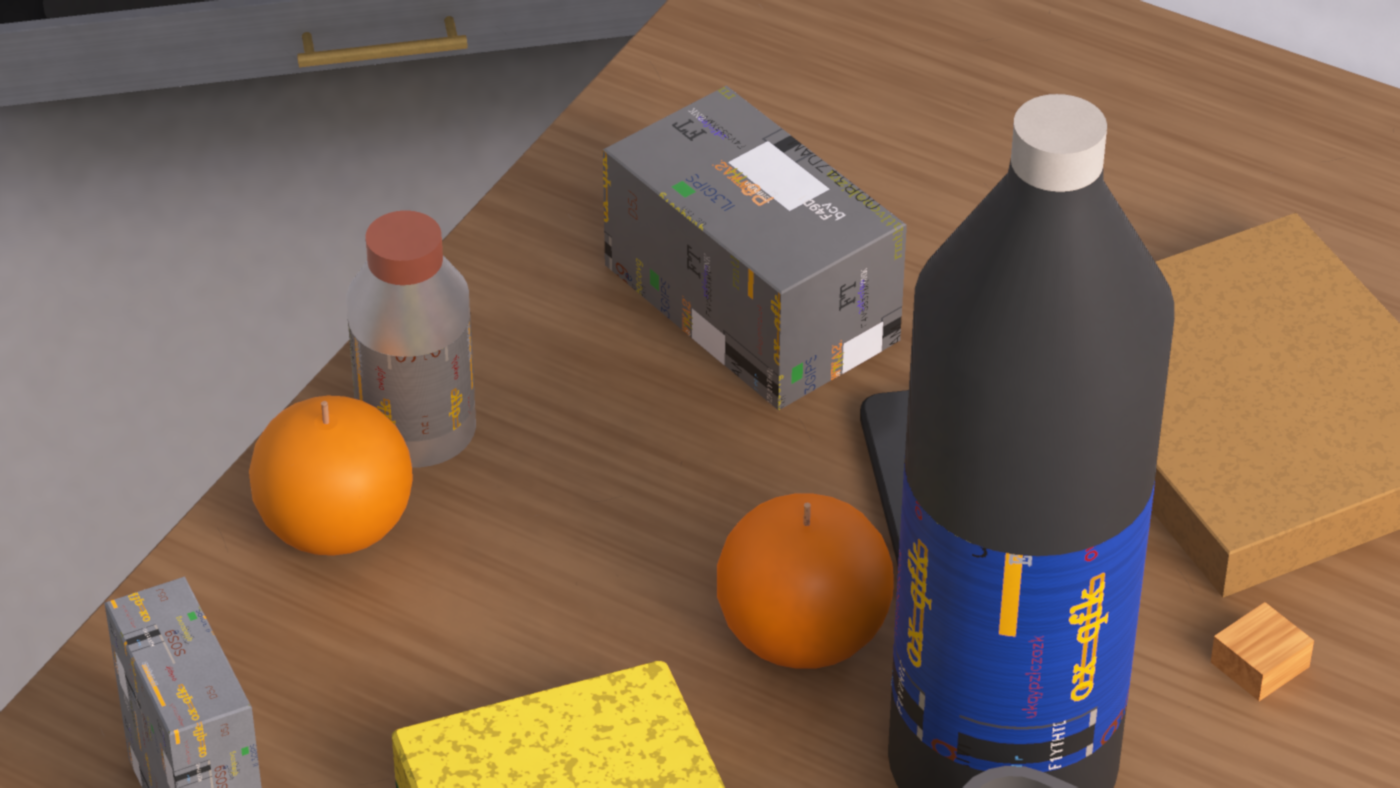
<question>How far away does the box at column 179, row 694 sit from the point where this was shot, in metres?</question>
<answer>1.33m</answer>
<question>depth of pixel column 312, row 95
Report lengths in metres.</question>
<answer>3.15m</answer>
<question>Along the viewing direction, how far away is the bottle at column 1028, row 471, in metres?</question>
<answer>1.26m</answer>
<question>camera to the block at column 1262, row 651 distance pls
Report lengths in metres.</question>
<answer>1.44m</answer>
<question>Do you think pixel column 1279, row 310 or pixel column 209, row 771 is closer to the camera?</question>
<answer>pixel column 209, row 771</answer>
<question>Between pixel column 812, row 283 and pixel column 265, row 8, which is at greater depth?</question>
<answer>pixel column 265, row 8</answer>
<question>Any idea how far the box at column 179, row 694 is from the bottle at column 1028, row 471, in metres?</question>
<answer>0.31m</answer>
